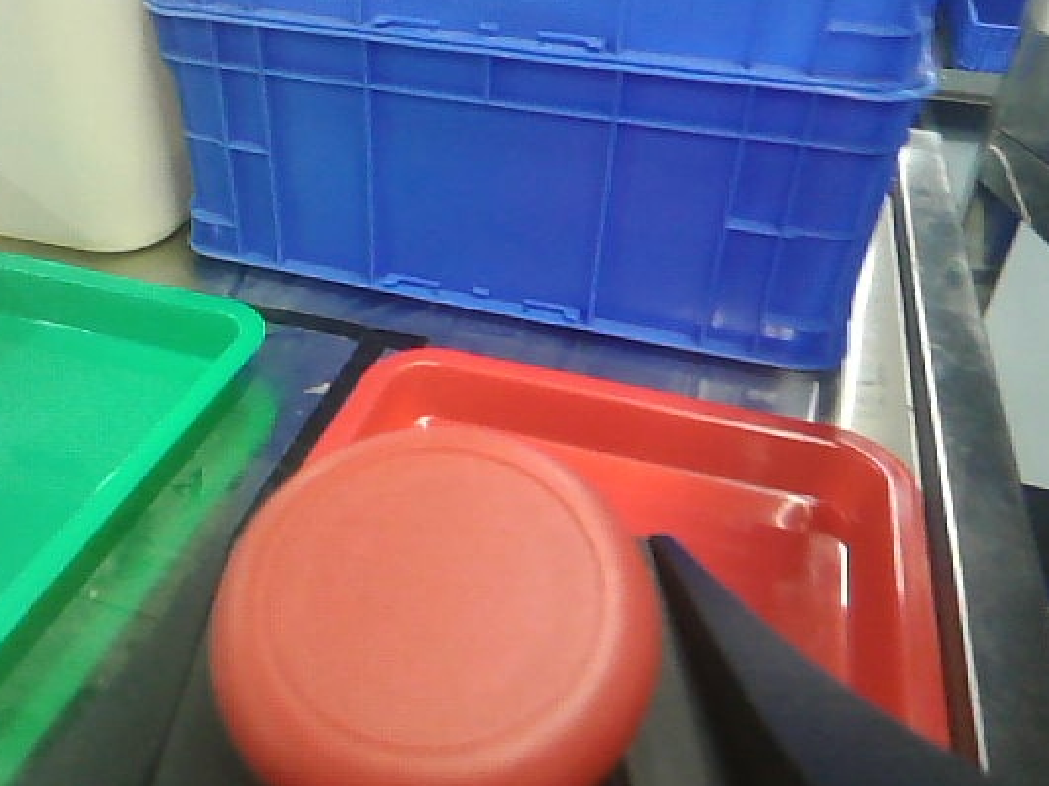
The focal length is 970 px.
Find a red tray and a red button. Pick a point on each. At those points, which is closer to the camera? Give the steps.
Red tray: pixel (802, 513), depth ≈ 45.8 cm
Red button: pixel (435, 625), depth ≈ 8.2 cm
Compare the depths: 8.2 < 45.8
Closer: red button
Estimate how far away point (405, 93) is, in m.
0.54
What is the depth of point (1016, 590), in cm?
39.5
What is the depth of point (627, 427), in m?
0.48
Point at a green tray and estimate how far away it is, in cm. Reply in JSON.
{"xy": [2, 395], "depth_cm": 52.7}
